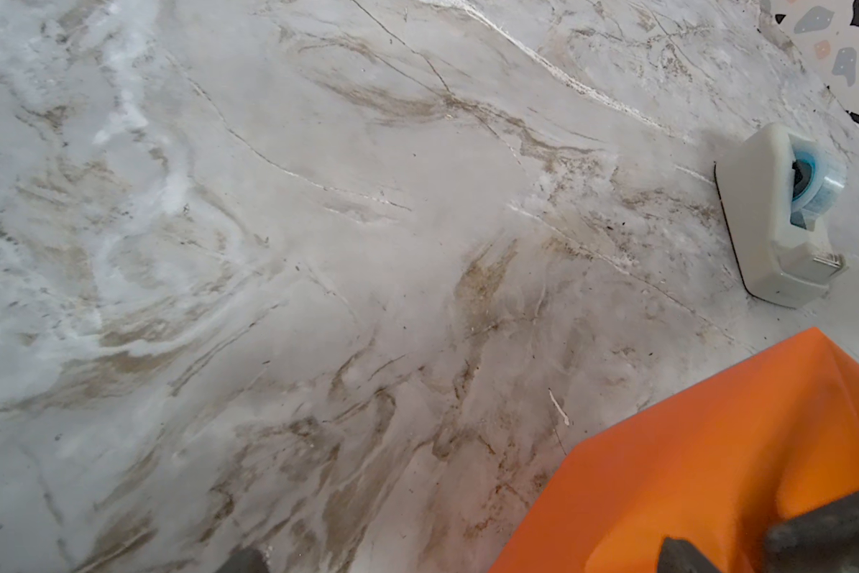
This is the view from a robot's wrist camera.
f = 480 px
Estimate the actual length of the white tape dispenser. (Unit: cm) 11.9 centimetres
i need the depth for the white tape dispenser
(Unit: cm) 32.9 centimetres
